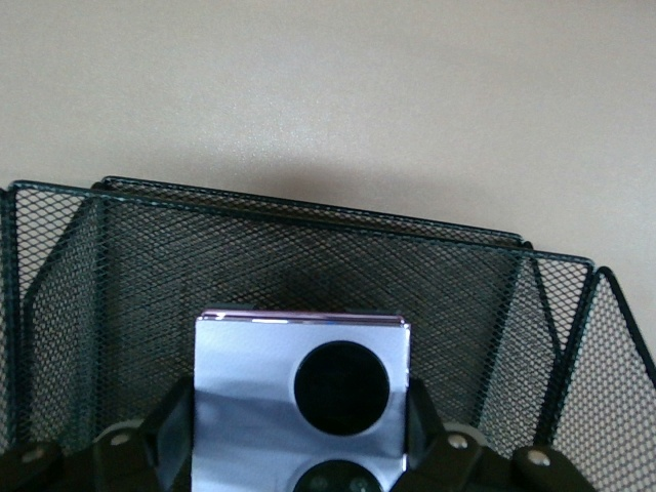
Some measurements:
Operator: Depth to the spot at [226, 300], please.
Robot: Roughly 23.1 cm
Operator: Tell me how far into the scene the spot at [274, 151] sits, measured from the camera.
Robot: Roughly 21.9 cm
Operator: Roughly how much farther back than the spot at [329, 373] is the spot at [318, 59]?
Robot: Roughly 7.7 cm
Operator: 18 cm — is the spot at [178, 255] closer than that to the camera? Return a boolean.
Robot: False
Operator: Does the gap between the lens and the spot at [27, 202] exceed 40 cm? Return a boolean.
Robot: False
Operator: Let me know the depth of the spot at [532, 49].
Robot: Roughly 22.0 cm
